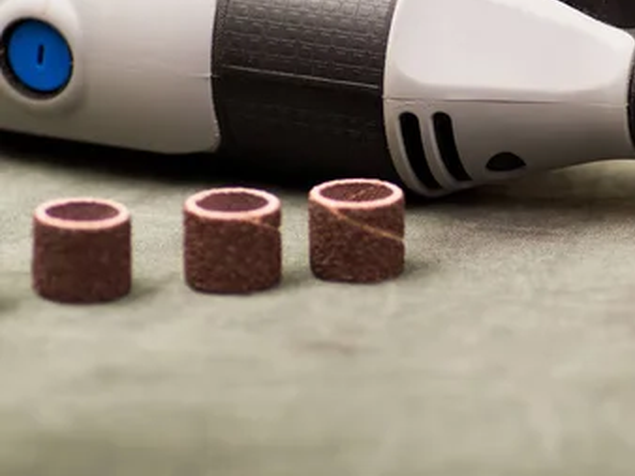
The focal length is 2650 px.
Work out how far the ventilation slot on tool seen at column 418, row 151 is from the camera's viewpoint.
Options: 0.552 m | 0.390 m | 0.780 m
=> 0.390 m
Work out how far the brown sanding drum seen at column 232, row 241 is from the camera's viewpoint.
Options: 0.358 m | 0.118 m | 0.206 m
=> 0.358 m
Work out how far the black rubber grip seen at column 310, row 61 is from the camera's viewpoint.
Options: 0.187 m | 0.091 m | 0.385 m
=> 0.385 m
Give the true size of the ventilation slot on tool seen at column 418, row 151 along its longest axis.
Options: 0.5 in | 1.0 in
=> 0.5 in
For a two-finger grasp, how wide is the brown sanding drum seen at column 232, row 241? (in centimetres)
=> 1.3 cm
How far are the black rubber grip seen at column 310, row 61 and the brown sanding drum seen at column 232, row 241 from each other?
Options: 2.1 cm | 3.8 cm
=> 3.8 cm
